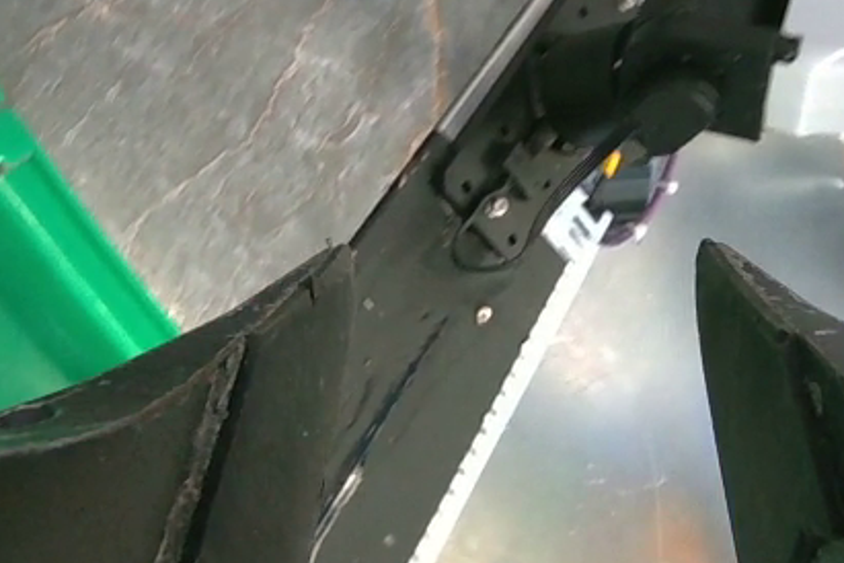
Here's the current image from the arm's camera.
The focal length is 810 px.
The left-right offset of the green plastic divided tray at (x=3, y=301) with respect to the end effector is 6.7 in to the left.
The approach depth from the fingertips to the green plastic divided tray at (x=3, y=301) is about 2.1 in.
